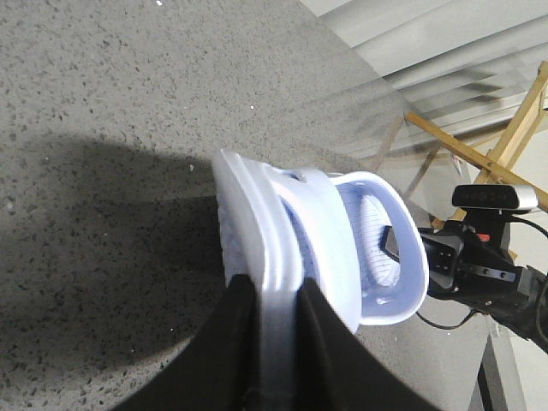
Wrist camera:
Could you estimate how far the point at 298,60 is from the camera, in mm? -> 467
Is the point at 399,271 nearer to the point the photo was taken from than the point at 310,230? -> no
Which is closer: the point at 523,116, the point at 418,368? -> point at 418,368
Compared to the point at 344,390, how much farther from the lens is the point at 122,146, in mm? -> 156
